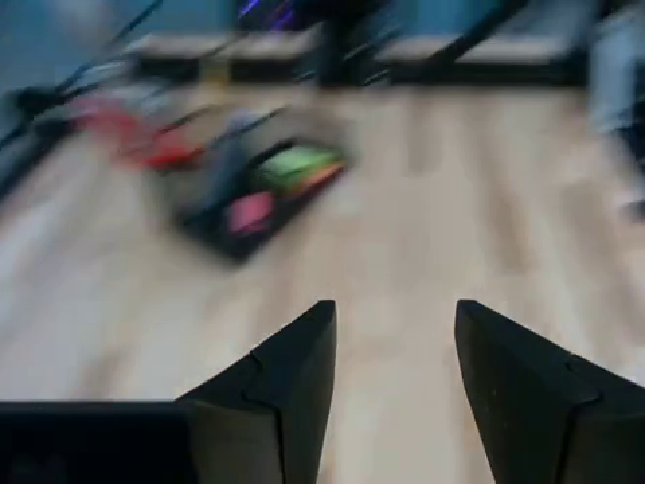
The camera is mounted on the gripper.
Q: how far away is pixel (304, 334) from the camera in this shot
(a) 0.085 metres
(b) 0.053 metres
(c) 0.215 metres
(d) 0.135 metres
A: a
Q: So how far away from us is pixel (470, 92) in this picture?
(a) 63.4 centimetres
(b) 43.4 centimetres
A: a
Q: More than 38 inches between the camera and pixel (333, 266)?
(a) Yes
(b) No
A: b
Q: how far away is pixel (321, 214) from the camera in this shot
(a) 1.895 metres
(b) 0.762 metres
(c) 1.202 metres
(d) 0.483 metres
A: d
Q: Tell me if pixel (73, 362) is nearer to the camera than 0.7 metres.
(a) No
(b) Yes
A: b
